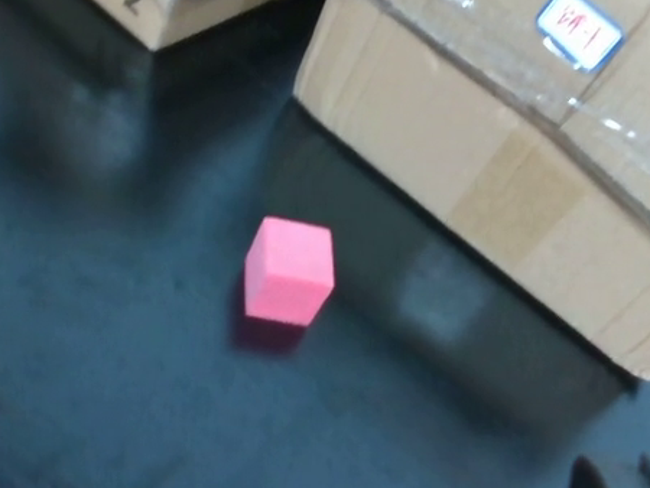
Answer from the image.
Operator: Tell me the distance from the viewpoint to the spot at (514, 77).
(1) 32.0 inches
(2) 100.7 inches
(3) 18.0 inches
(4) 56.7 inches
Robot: 3
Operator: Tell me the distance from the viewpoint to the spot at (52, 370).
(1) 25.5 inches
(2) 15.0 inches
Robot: 2
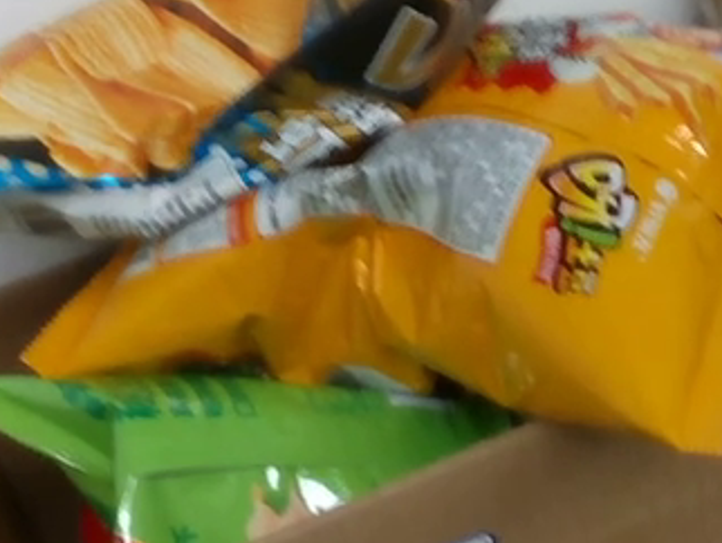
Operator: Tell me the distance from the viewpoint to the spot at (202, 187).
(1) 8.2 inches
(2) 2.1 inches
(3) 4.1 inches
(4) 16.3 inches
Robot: 4
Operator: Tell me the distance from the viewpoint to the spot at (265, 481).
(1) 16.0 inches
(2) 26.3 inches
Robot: 1
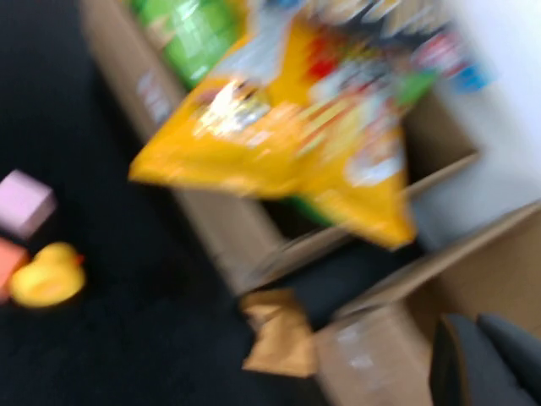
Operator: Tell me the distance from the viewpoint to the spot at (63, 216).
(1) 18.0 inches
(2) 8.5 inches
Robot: 1
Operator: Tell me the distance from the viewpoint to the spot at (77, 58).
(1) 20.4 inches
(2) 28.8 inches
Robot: 1
